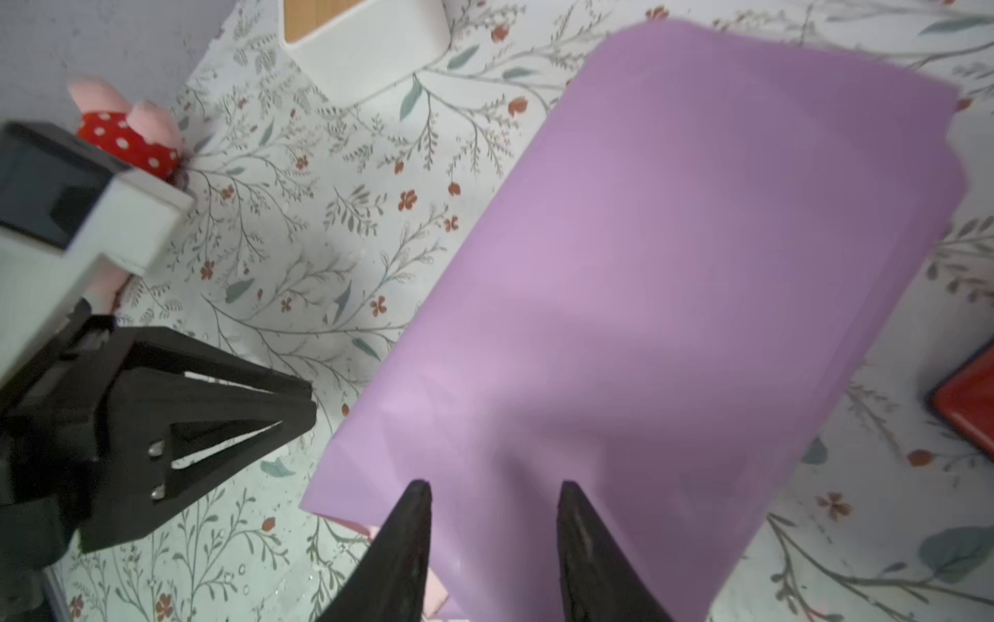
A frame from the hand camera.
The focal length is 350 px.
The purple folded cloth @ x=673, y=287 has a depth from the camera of 121 mm.
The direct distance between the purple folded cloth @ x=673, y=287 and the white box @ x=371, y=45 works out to 288 mm.
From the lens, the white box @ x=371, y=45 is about 274 mm away.
